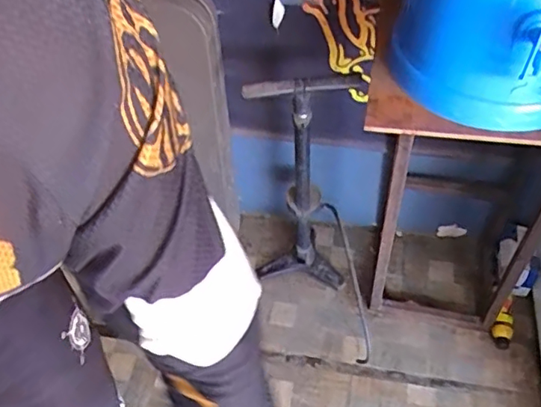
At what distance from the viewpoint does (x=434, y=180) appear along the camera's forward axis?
1331mm

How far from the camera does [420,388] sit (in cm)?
128.9

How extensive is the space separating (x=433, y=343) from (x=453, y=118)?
2.462 feet

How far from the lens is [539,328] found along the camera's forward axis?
4.340 feet

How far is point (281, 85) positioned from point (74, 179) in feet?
2.65

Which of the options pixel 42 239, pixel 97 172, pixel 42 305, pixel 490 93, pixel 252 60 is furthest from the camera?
pixel 252 60

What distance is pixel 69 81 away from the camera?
0.749 feet

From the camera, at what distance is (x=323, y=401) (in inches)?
50.93

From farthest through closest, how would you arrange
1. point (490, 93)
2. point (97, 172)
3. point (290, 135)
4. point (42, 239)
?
point (290, 135), point (490, 93), point (42, 239), point (97, 172)

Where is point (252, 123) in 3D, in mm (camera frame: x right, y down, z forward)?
(-43, -193, 1342)

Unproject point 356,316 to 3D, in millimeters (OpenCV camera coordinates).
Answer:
(216, 286, 1398)

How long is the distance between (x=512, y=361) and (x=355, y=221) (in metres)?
0.52

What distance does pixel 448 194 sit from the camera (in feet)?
4.46

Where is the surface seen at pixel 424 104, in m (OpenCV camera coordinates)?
(0.230, -0.148, 0.825)

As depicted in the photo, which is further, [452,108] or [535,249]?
[535,249]

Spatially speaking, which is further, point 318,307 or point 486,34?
point 318,307

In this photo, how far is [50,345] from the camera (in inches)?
24.49

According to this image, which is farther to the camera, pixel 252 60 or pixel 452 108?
pixel 252 60

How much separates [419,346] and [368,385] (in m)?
0.16

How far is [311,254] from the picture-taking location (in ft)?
4.73

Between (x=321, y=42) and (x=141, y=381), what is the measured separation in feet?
2.85

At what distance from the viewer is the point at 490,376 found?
50.62 inches

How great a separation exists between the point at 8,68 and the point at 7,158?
39 millimetres
